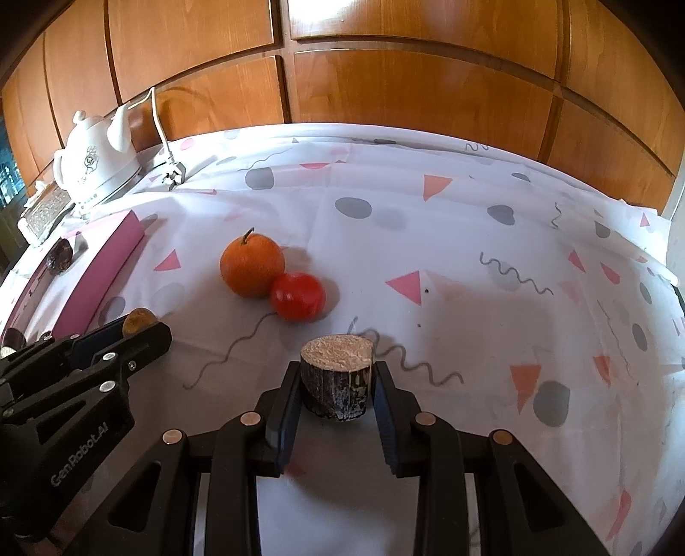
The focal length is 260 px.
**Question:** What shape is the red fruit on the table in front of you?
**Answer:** It is round, like a small ball.

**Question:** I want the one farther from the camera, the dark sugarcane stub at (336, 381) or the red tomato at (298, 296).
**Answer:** The red tomato

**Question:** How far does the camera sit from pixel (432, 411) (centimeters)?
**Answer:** 11.2 cm

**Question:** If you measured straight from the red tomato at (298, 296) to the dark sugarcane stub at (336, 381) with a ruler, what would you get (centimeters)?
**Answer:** 5.3 cm

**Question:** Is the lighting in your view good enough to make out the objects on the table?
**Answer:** Yes, the scene is lit well enough to make out the objects, though there are some soft shadows on the tablecloth.

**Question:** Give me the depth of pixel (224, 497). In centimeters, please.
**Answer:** 4.5 cm

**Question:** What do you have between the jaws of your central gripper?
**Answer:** A short dark stub with a pale top

